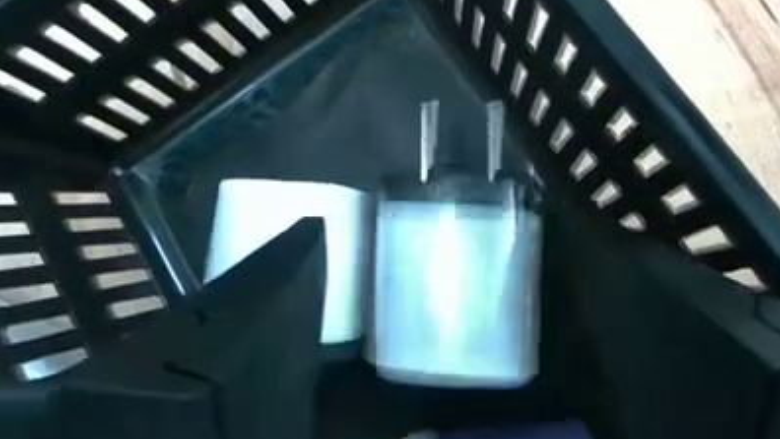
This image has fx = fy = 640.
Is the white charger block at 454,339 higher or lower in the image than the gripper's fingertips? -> lower
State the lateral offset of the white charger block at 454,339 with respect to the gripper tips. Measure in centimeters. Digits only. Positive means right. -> -0.3
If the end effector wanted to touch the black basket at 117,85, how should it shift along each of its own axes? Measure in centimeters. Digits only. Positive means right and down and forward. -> (-7.1, -2.0, +3.4)
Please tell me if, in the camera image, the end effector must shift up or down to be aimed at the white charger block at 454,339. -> down
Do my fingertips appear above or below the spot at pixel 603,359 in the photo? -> above
